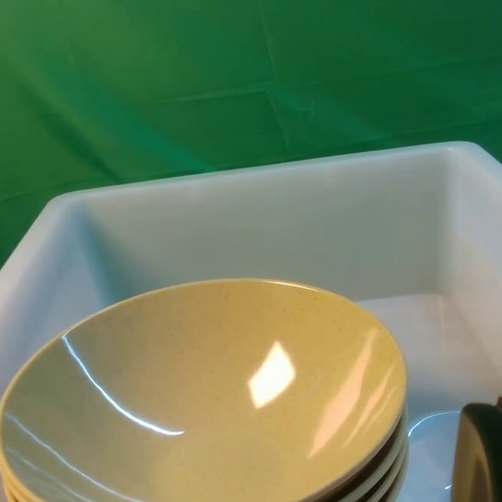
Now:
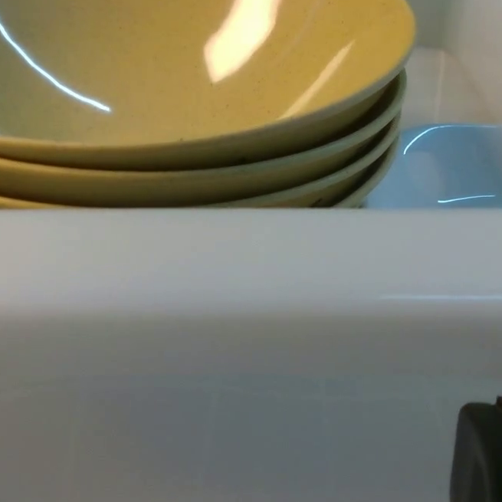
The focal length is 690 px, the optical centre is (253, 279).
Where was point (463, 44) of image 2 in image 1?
[457, 292]
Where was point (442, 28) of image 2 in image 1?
[437, 278]
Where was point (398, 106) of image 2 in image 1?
[401, 442]
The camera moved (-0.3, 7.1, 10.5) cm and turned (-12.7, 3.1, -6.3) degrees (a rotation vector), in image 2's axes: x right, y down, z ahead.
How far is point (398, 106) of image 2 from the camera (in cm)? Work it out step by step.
Match in image 1: (401, 442)
Lens distortion: small
Corrected for the turn = (401, 442) rotated by (12.7, -3.1, 6.3) degrees = (349, 298)
Parallax in y = 298 - 106 = 192 px
Pixels from centre = 298 - 279 = 19 px
Depth = (focal length · move down - pixels from centre · move ahead) / parallax = (690 · 7.1 - 19 · 10.5) / 192 = (4899 - 199.5) / 192 = 4699.5 / 192 = 24.5 cm
